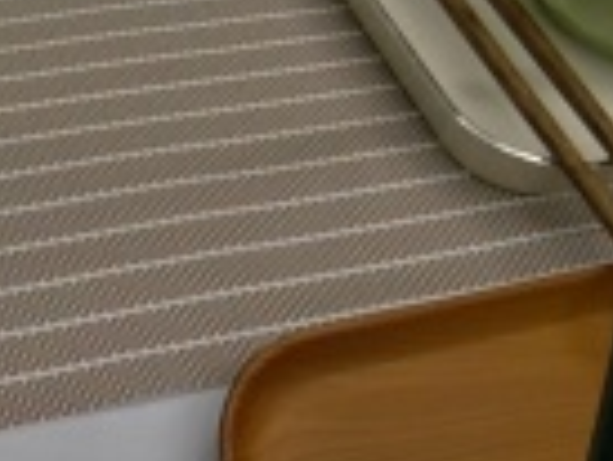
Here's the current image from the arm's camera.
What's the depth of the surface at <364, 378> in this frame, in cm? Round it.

24cm

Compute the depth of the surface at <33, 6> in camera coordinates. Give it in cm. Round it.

30cm

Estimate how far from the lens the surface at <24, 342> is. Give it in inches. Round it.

9in

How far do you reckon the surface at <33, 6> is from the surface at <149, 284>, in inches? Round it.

4in

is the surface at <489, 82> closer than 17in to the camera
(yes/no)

yes

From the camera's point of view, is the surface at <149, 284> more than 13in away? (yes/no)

no

